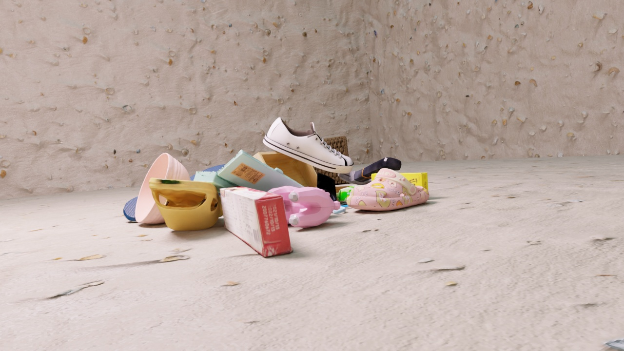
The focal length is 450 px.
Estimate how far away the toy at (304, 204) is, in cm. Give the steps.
Edges: (268, 191), (340, 207)
Physical size across the view ≈ 13.0 cm
Size in the image = sqrt((340 - 268)^2 + (207 - 191)^2) = 74 px
Depth = focal length * physical size / size in the image = 450 * 13.0 / 74 = 79.1 cm
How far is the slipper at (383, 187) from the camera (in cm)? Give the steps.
Edges: (348, 196), (429, 196)
Physical size across the view ≈ 16.4 cm
Size in the image = 429 - 348 = 81 px
Depth = focal length * physical size / size in the image = 450 * 16.4 / 81 = 91.1 cm
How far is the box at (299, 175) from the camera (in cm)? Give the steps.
Edges: (262, 151), (335, 194)
Physical size across the view ≈ 21.5 cm
Size in the image = sqrt((335 - 262)^2 + (194 - 151)^2) = 85 px
Depth = focal length * physical size / size in the image = 450 * 21.5 / 85 = 113.8 cm
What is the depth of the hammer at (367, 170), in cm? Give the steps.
Edges: (345, 181), (400, 160)
Physical size across the view ≈ 15.7 cm
Size in the image = sqrt((400 - 345)^2 + (181 - 160)^2) = 59 px
Depth = focal length * physical size / size in the image = 450 * 15.7 / 59 = 119.7 cm
